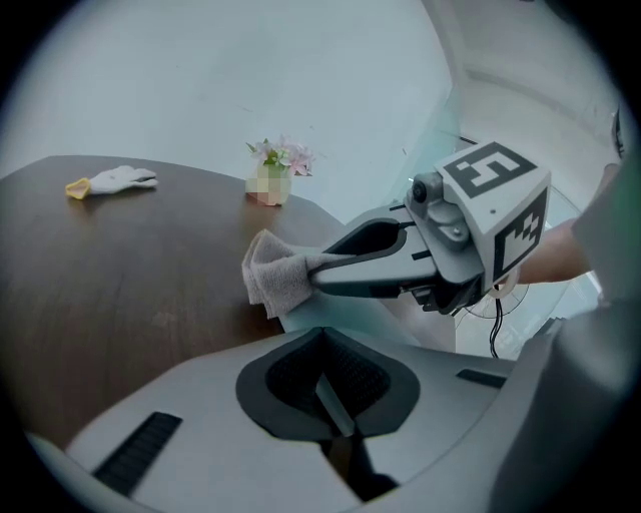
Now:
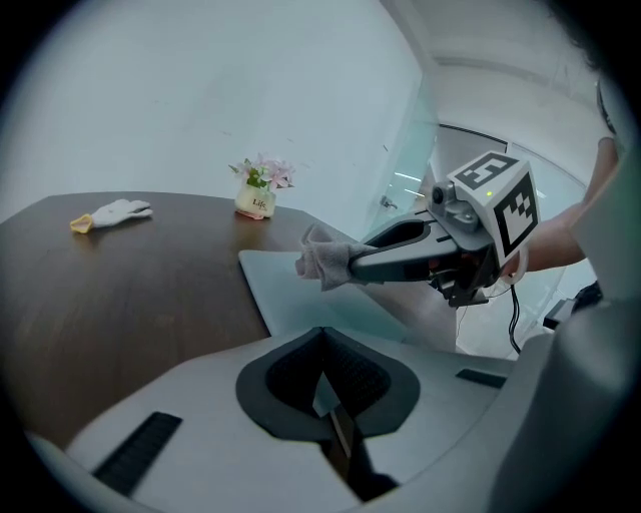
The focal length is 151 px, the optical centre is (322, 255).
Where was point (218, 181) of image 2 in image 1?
[231, 159]
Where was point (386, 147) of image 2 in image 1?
[405, 151]
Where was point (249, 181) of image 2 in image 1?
[266, 163]
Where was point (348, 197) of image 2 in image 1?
[360, 196]
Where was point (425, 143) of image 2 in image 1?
[443, 154]
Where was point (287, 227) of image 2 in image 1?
[299, 218]
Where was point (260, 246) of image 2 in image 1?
hidden
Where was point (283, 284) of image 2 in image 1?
hidden
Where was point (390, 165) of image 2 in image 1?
[406, 170]
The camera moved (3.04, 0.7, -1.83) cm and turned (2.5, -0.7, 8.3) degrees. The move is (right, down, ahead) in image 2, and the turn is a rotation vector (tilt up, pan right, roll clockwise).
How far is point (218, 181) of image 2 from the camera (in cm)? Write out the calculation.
Same point in image 1: (231, 159)
Lens distortion: too large to triangulate
Estimated depth ≈ 50.1 cm
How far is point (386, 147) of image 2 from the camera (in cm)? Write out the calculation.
Same point in image 1: (405, 151)
Lens distortion: too large to triangulate
Estimated depth ≈ 101.5 cm
